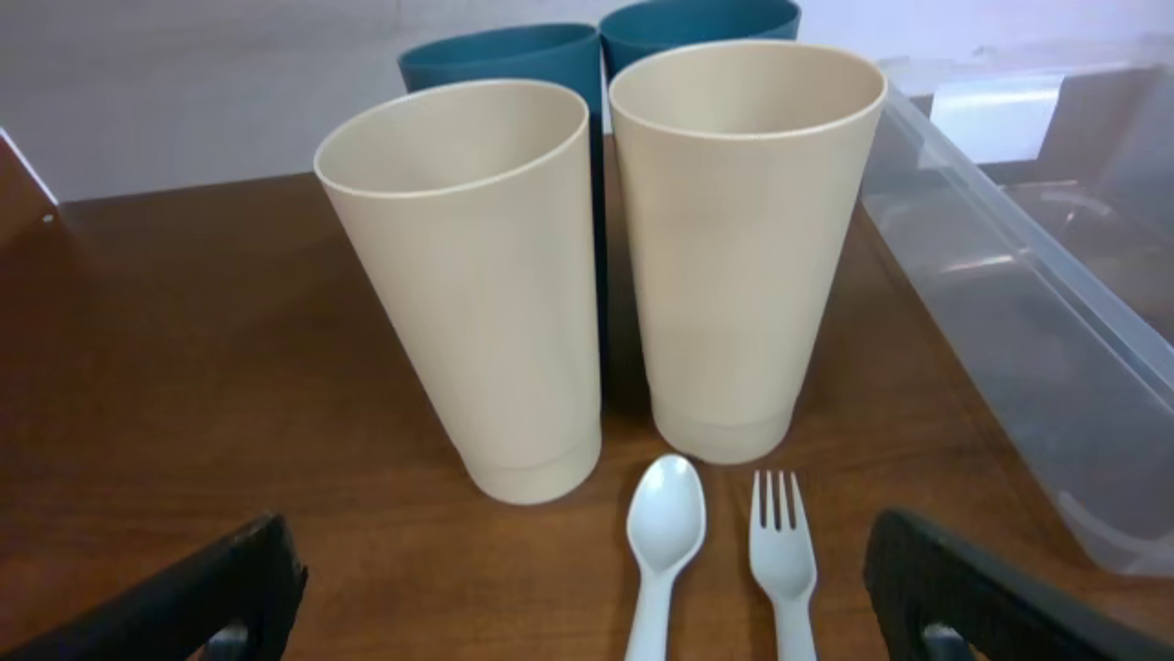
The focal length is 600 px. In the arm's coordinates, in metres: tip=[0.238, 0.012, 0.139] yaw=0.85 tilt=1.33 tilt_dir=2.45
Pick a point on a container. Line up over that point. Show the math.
Container: pixel (1004, 127)
Where the gripper would land: below the image
Offset right in the image ~ 0.272 m
Offset up in the image ~ 0.343 m
Image right, in the arm's axes = (cos(yaw), sin(yaw)) = (cos(0.85), sin(0.85)) = (0.660, 0.751)
Image up, in the arm's axes = (-sin(yaw), cos(yaw)) = (-0.751, 0.660)
Move = offset right * image right + offset up * image up = 0.272 * (0.660, 0.751) + 0.343 * (-0.751, 0.660) = (-0.078, 0.431) m
New position = tip + move = (0.238, 0.012) + (-0.078, 0.431) = (0.160, 0.443) m
Distance to move = sqrt((-0.078)**2 + 0.431**2) = 0.438 m
Lined up already (within 0.02 m)? 0.438 >= 0.02, so no
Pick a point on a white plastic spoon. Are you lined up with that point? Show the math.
White plastic spoon: pixel (666, 515)
Where the gripper would land: below the image
Offset right in the image ~ 0.020 m
Offset up in the image ~ 0.094 m
Image right, in the arm's axes = (cos(yaw), sin(yaw)) = (cos(0.85), sin(0.85)) = (0.660, 0.751)
Image up, in the arm's axes = (-sin(yaw), cos(yaw)) = (-0.751, 0.660)
Move = offset right * image right + offset up * image up = 0.020 * (0.660, 0.751) + 0.094 * (-0.751, 0.660) = (-0.057, 0.077) m
New position = tip + move = (0.238, 0.012) + (-0.057, 0.077) = (0.181, 0.089) m
Distance to move = sqrt((-0.057)**2 + 0.077**2) = 0.096 m
Lined up (within 0.02 m)? 0.096 >= 0.02, so no
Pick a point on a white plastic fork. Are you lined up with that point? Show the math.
White plastic fork: pixel (780, 542)
Where the gripper would land: below the image
Offset right in the image ~ 0.065 m
Offset up in the image ~ 0.081 m
Image right, in the arm's axes = (cos(yaw), sin(yaw)) = (cos(0.85), sin(0.85)) = (0.660, 0.751)
Image up, in the arm's axes = (-sin(yaw), cos(yaw)) = (-0.751, 0.660)
Move = offset right * image right + offset up * image up = 0.065 * (0.660, 0.751) + 0.081 * (-0.751, 0.660) = (-0.018, 0.102) m
New position = tip + move = (0.238, 0.012) + (-0.018, 0.102) = (0.220, 0.114) m
Distance to move = sqrt((-0.018)**2 + 0.102**2) = 0.104 m
Lined up (within 0.02 m)? 0.104 >= 0.02, so no
